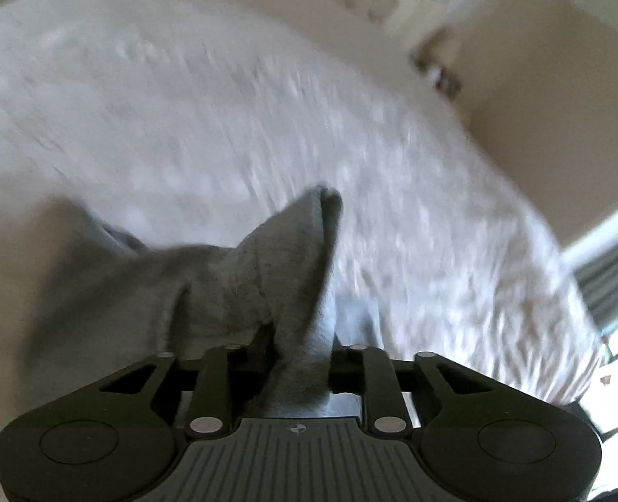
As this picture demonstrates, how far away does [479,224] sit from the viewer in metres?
0.681

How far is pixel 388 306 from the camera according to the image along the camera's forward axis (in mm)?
402

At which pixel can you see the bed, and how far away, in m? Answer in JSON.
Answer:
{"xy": [216, 108], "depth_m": 0.435}

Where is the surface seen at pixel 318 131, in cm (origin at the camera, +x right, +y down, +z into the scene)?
(1.9, -21.9, 54.4)

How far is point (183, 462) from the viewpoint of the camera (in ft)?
0.151

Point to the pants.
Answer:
(258, 275)

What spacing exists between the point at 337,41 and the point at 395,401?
4.165 ft

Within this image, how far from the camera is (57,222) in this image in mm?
221

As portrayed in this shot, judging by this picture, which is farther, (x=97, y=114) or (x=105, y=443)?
(x=97, y=114)

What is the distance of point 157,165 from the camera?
1.064 ft

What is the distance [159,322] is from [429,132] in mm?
974

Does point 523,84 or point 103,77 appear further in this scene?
point 523,84

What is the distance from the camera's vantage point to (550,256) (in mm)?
699

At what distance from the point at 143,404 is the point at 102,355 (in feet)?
0.549

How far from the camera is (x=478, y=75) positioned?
1.771 metres

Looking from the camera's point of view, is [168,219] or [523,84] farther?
[523,84]

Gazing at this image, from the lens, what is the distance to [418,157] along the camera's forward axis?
0.730 meters

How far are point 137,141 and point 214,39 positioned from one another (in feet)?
1.406

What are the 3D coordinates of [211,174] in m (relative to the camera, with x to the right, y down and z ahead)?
(-0.118, -0.095, 0.361)
